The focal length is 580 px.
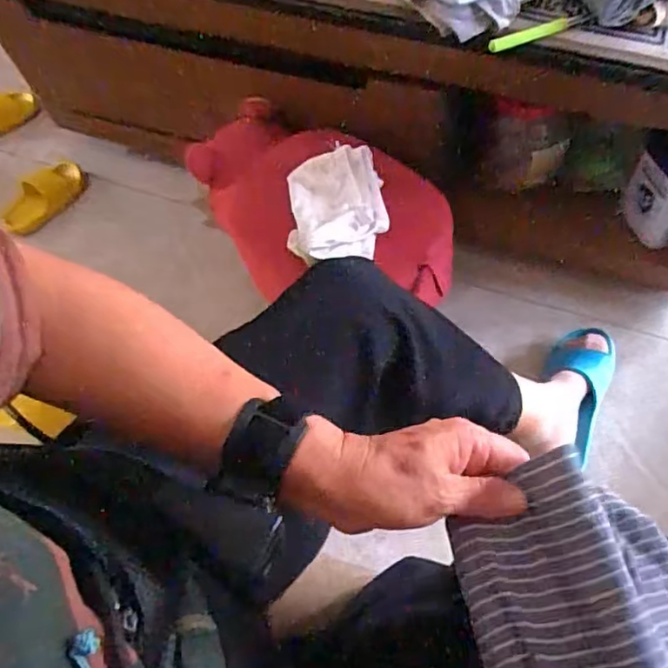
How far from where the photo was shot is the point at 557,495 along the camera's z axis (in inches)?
11.85

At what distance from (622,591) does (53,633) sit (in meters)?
0.25

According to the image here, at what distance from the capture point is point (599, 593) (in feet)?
0.90

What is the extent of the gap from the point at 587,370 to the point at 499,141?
0.36 metres

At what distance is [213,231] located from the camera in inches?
48.72

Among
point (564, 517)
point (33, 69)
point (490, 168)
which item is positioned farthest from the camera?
point (33, 69)

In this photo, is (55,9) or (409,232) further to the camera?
(55,9)

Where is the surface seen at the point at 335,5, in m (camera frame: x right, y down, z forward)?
(0.007, -0.394, 0.732)

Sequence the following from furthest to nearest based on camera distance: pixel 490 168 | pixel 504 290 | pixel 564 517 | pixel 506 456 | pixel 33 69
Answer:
pixel 33 69
pixel 504 290
pixel 490 168
pixel 506 456
pixel 564 517

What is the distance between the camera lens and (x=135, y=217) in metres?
1.26

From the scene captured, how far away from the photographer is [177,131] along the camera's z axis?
3.438ft

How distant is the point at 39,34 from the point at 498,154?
29.30 inches

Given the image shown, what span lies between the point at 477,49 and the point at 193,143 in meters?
0.51

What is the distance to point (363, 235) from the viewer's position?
2.395 ft

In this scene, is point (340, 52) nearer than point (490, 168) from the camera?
Yes

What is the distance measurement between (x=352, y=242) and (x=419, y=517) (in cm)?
47.7

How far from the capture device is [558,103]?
75.4 cm

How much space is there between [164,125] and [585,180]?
2.298ft

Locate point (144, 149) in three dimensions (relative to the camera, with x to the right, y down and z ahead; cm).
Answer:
(-34.4, -34.1, 115.5)

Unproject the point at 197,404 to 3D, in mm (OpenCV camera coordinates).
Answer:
(-73, 40, 331)

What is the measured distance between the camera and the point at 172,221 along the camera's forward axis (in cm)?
124.3

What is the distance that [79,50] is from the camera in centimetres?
99.0

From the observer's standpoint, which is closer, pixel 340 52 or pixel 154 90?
pixel 340 52
